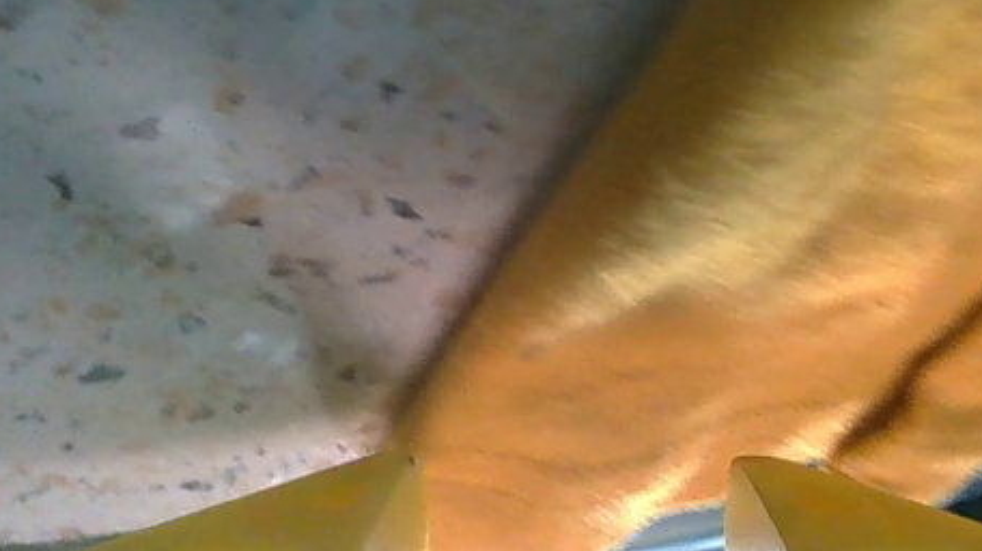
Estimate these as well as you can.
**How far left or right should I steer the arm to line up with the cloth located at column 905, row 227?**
right 3.8 centimetres

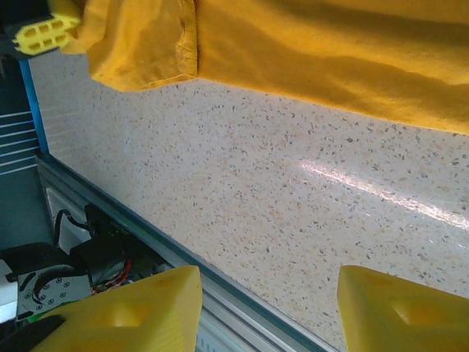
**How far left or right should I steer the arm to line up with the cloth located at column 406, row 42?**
right 7.3 centimetres

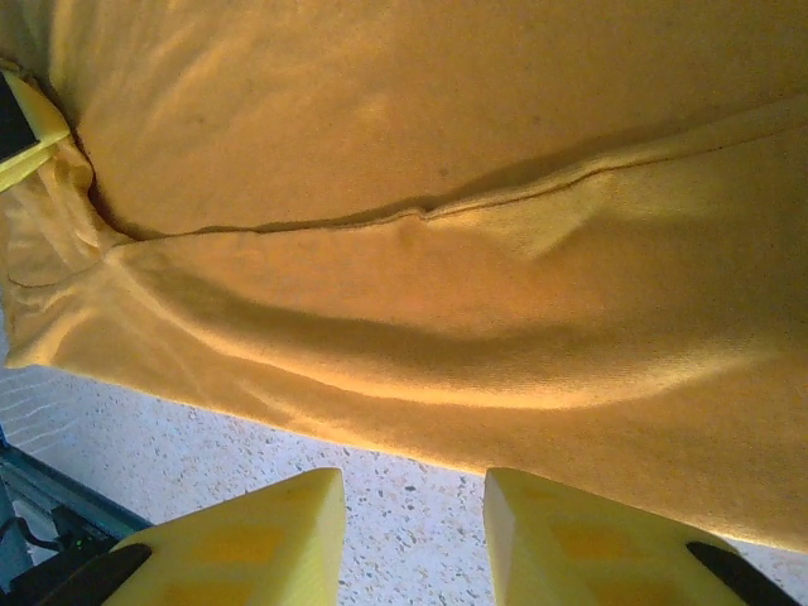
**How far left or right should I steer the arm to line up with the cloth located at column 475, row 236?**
right 1.8 centimetres

